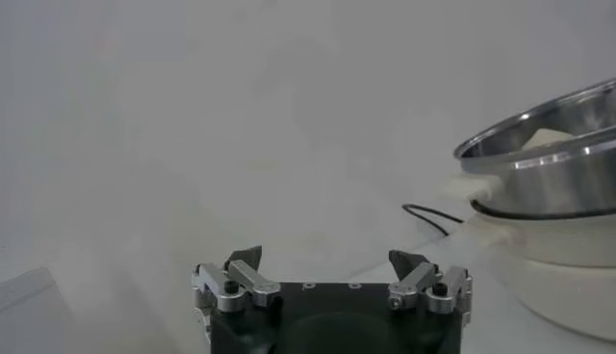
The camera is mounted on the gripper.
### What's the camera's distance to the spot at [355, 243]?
69.6 cm.

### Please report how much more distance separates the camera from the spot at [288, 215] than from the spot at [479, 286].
18.6 cm.

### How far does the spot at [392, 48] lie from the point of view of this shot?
66.5 cm.

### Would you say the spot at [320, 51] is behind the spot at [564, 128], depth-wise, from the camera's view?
Yes.

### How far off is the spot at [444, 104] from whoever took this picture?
68.4 cm.

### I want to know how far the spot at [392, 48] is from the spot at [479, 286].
48.4 cm.

